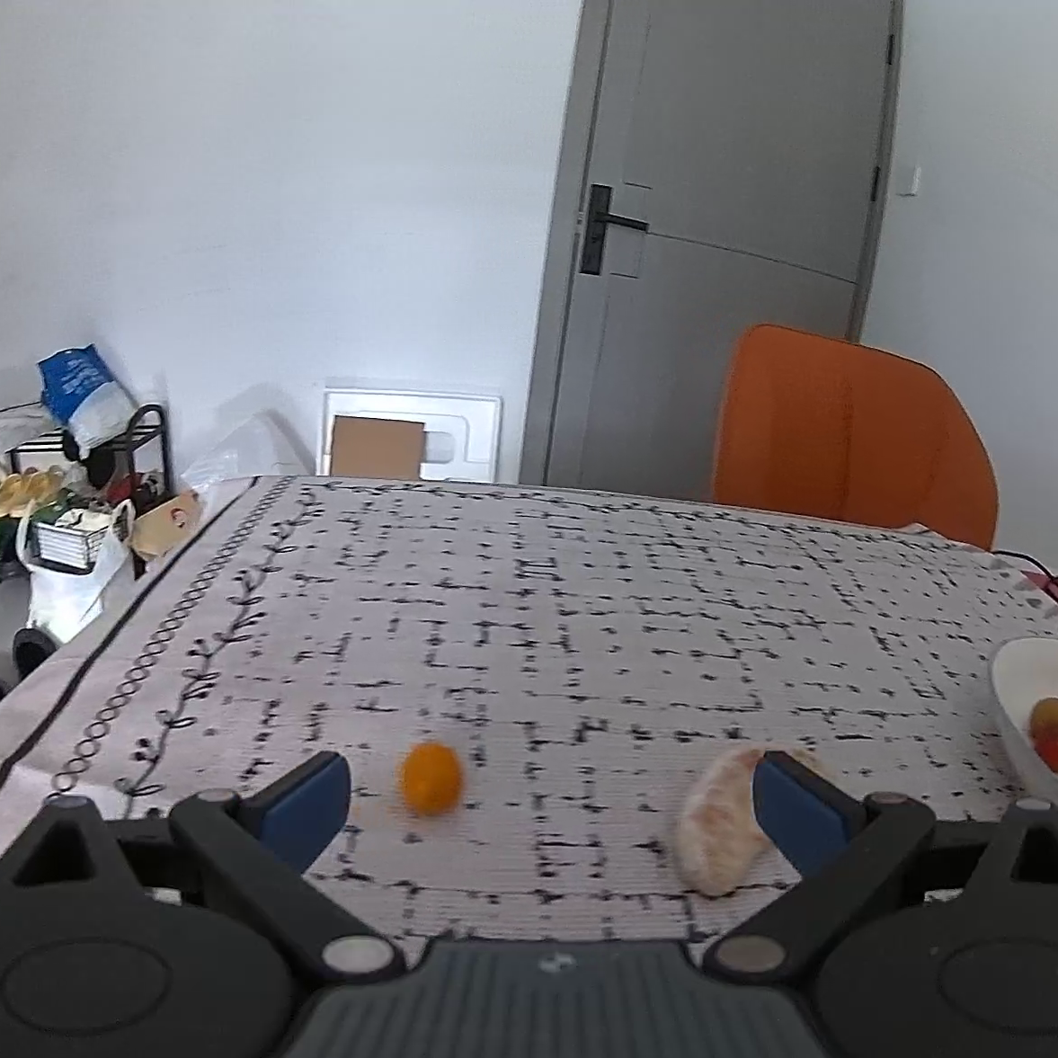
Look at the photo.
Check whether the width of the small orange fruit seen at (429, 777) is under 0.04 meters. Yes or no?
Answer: Yes.
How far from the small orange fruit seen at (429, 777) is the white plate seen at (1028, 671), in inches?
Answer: About 13.5 inches.
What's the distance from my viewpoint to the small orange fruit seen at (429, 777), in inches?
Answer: About 9.0 inches.
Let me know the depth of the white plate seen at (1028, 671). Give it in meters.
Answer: About 0.326 meters.
